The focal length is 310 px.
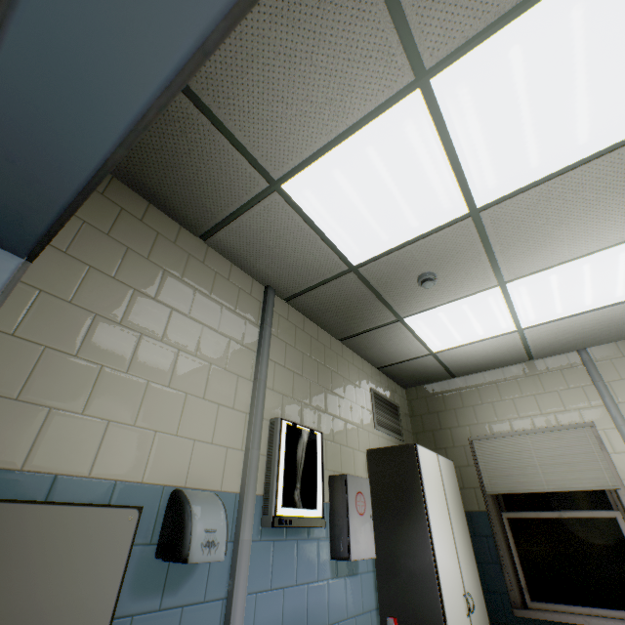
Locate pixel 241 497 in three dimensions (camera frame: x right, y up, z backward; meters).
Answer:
(-0.45, -1.17, -1.97)

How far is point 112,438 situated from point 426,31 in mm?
2420

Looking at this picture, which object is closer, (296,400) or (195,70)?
(195,70)

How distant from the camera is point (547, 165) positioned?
1944 mm

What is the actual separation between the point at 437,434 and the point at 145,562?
4.02m

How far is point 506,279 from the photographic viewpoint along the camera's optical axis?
9.32 ft

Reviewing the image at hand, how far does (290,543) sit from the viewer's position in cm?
219

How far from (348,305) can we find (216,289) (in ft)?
4.42

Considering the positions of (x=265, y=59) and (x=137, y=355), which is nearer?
(x=265, y=59)

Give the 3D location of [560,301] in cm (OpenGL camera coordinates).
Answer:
(246, 11, -310)

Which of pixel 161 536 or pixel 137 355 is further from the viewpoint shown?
pixel 137 355

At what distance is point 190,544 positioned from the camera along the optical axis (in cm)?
145

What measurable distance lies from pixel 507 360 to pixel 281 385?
327 centimetres

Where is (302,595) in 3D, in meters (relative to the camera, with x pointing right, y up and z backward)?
(-0.07, -1.92, -2.12)

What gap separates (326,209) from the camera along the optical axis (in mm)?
2227

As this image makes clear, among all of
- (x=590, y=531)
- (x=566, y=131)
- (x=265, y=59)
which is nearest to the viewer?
(x=265, y=59)

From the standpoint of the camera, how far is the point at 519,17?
1.39 meters

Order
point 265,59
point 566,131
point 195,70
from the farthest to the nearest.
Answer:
point 566,131, point 265,59, point 195,70

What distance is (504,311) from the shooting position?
3.25 m

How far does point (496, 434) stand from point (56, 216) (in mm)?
4760

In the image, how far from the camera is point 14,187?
0.72 meters

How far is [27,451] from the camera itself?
4.17ft

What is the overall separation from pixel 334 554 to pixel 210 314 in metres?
2.09
